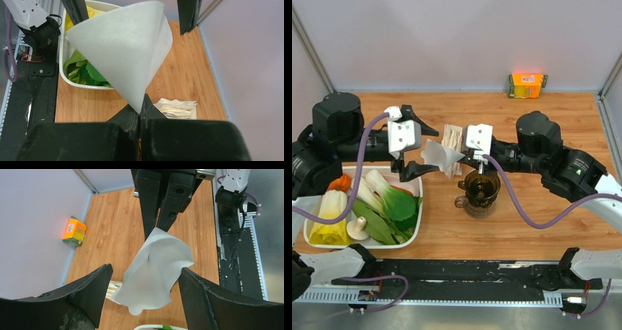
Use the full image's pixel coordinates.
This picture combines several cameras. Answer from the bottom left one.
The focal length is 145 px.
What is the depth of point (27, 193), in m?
0.607
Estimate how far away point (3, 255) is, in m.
0.526
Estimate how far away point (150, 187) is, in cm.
13.2
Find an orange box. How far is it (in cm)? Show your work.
Location: (74, 231)
Edges: (71, 244), (79, 221)
Apparent size = √((79 - 71)² + (244 - 221)²) = 24 px
Physical size ≈ 13.4 cm
Distance = focal length · physical size / apparent size = 145 · 13.4 / 24 = 81.0 cm
